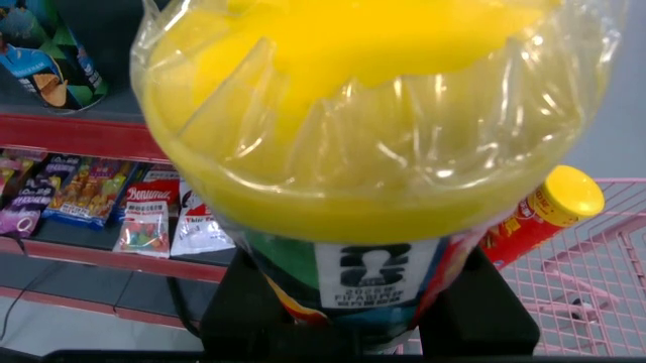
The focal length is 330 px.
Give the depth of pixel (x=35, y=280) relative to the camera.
110.3 cm
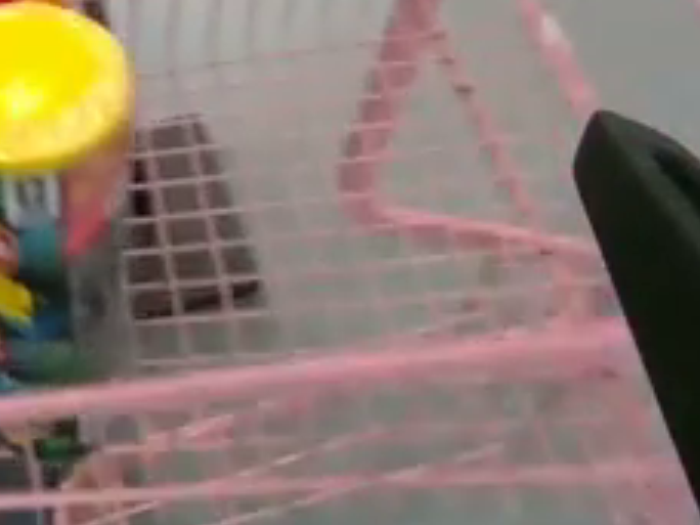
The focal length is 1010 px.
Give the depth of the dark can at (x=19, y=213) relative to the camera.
29.4 cm
